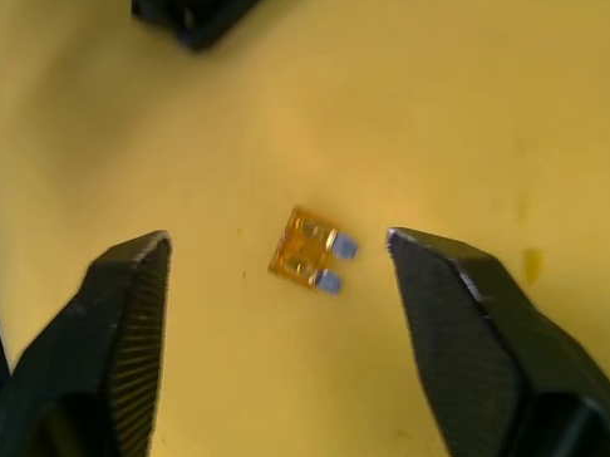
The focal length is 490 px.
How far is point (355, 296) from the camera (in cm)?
11.7
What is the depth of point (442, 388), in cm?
7.9
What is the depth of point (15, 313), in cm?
20.2
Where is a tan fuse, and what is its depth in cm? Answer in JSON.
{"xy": [306, 250], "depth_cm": 12.7}
